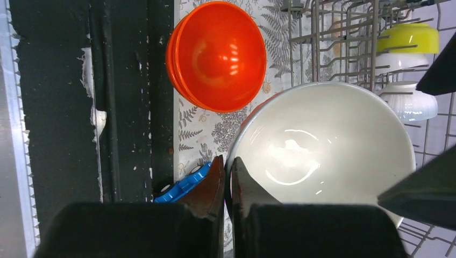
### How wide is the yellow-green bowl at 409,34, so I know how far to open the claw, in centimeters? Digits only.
5.6

